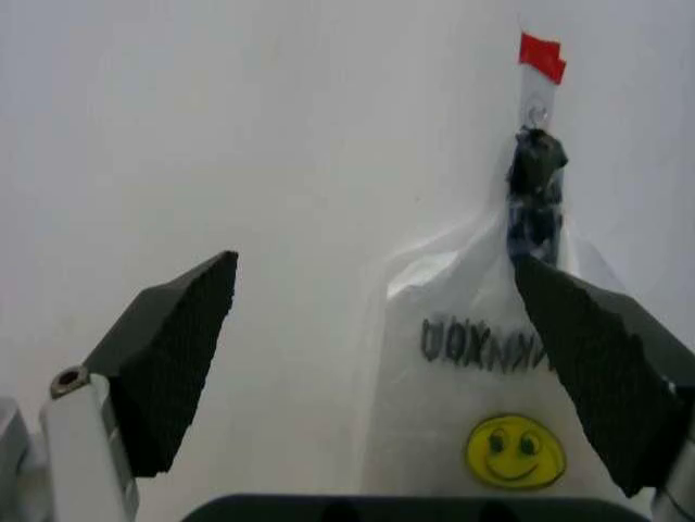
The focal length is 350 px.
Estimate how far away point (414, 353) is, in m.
0.357
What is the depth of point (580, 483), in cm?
36.5
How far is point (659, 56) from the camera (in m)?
0.421
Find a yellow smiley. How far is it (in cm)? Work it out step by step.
Pixel: (510, 451)
Opposite edges: (464, 452), (564, 452)
Apparent size = 564 - 464 = 100 px
Physical size ≈ 10.7 cm
Depth = focal length · physical size / apparent size = 350 · 10.7 / 100 = 37.4 cm
